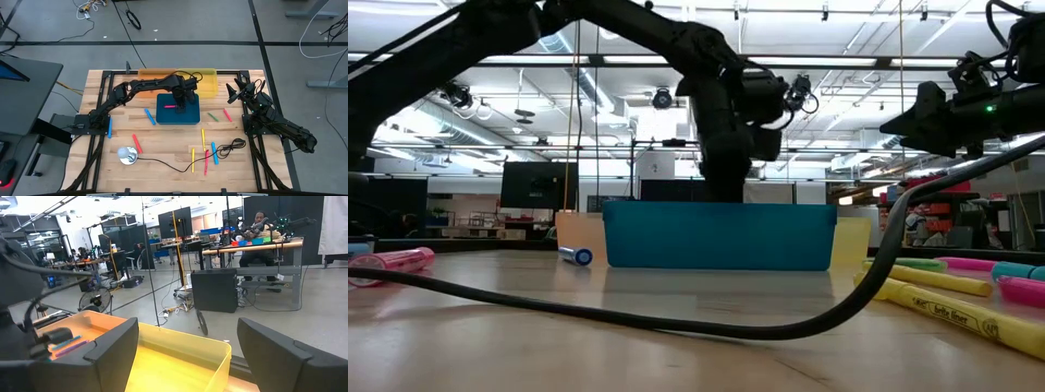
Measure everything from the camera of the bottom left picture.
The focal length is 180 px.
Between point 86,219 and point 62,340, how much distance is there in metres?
6.451

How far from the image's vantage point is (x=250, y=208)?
13.180 ft

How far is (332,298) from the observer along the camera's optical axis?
2441 mm

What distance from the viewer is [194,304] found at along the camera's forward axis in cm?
272.6

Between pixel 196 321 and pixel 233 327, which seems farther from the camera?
pixel 196 321

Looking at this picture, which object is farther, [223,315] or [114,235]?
[114,235]

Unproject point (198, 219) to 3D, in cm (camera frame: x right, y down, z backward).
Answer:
(79.3, -228.8, -527.3)

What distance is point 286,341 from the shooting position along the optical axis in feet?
0.241

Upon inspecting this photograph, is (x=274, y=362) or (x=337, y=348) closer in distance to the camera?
(x=274, y=362)

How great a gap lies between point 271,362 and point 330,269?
4.903m

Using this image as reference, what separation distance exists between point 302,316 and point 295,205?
267.2cm

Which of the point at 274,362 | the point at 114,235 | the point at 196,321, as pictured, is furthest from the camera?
the point at 114,235

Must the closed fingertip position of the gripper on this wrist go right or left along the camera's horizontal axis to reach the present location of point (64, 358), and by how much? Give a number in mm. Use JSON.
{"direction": "left", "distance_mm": 47}

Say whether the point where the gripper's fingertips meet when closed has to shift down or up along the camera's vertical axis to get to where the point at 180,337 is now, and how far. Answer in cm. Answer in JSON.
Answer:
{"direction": "down", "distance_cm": 7.0}

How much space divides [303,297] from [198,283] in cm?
163.4

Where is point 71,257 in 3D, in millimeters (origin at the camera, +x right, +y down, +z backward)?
(-3218, -1207, -5617)

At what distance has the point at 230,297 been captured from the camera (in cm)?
239.2

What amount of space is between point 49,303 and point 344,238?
6.835 meters

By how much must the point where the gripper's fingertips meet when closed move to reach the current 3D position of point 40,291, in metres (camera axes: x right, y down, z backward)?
(-0.182, -0.024, -0.119)

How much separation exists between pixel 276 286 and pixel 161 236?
2.054 meters

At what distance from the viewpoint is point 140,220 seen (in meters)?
5.843

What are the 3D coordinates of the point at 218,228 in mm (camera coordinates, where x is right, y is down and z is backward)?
(1335, -1951, -5158)

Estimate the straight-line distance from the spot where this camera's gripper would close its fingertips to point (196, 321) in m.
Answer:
2.367

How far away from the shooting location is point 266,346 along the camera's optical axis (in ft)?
0.261

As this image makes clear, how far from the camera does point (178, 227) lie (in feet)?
9.326

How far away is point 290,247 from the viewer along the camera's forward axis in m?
1.957

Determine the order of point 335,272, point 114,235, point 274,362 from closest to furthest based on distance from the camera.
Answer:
point 274,362
point 335,272
point 114,235
